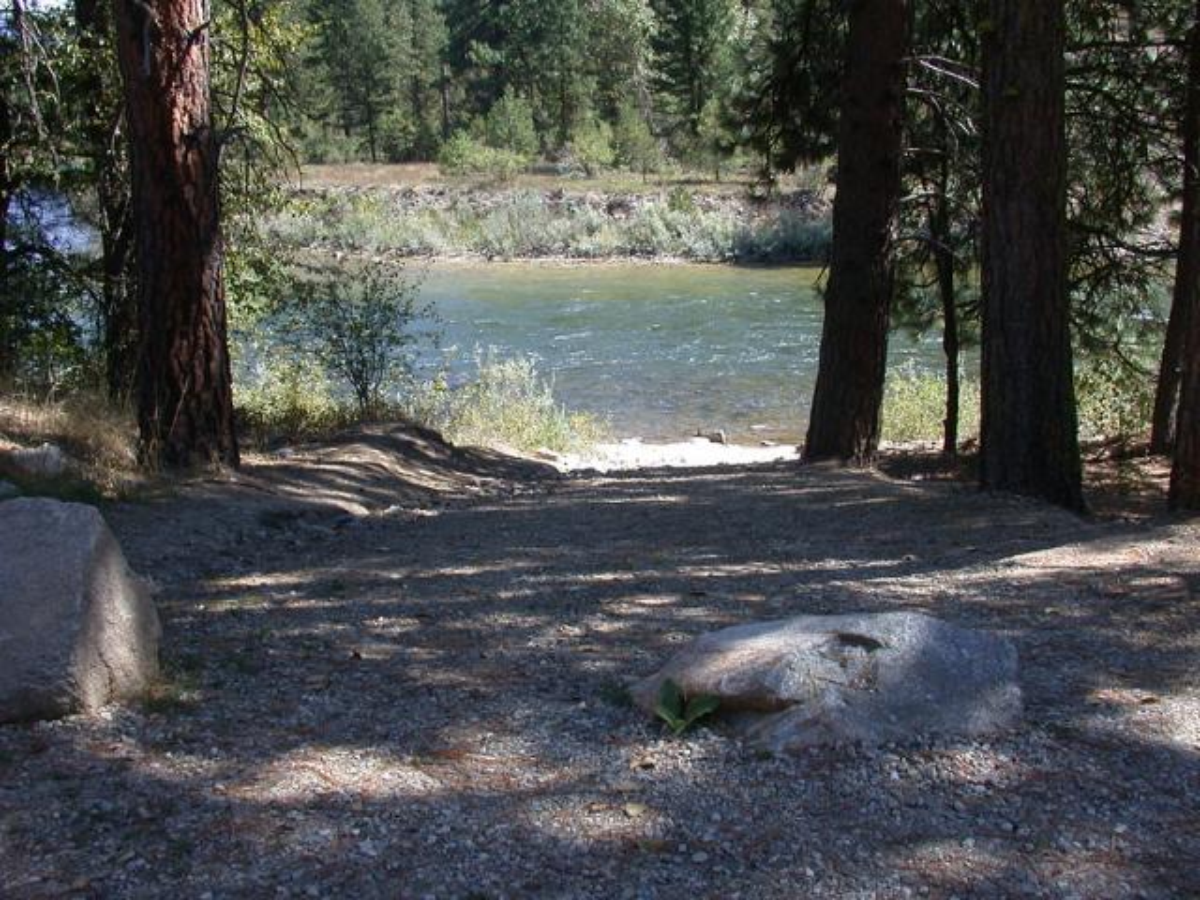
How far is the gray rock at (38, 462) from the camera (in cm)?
755.7
